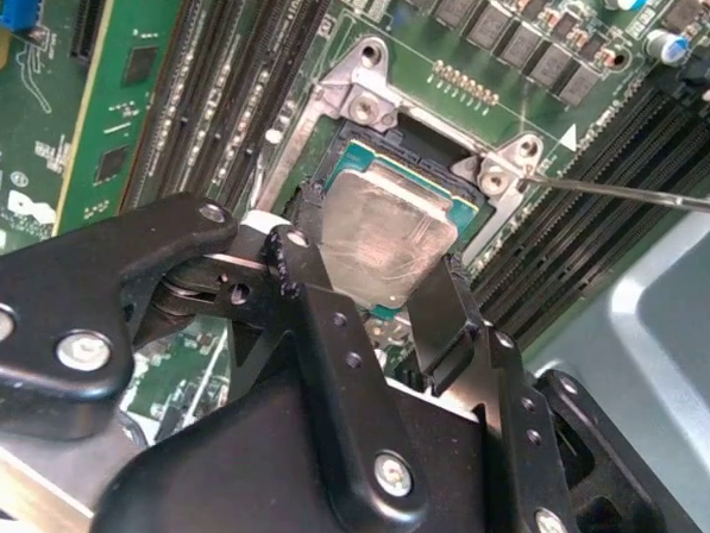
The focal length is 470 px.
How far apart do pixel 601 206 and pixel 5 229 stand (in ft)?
0.67

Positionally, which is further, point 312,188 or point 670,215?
point 670,215

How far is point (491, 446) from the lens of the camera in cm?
8.3

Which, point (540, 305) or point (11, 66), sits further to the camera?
point (540, 305)

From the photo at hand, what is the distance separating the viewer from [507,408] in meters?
0.09

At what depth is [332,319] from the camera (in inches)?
3.34

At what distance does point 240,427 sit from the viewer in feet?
0.21

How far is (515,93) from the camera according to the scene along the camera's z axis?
13.7cm

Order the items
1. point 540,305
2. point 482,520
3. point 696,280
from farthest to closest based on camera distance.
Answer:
point 540,305 > point 696,280 > point 482,520

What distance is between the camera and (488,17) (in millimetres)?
120

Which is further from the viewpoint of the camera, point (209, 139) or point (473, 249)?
point (473, 249)

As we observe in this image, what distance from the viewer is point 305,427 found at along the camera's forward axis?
6.9cm

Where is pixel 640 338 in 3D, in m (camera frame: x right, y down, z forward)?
(0.097, 0.025, 0.161)

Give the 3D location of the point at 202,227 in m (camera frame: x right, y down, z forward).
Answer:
(-0.032, -0.008, 0.097)

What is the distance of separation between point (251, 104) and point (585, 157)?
0.340ft

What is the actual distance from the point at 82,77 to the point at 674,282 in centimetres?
19.8

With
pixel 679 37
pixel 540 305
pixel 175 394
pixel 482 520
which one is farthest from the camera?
pixel 175 394

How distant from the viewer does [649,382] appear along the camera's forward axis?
0.494ft

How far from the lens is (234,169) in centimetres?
14.8

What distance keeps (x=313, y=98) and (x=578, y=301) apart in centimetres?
12.3

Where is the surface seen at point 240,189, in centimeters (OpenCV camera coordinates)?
(-3.7, -2.5, 15.2)

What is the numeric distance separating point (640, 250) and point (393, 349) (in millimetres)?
98
